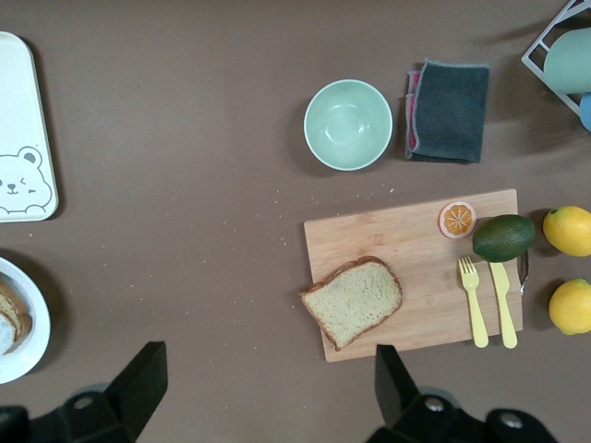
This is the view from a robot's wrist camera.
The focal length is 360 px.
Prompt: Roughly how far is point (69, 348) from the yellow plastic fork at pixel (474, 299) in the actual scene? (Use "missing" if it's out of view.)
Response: ~0.671 m.

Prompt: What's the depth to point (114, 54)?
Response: ~0.514 m.

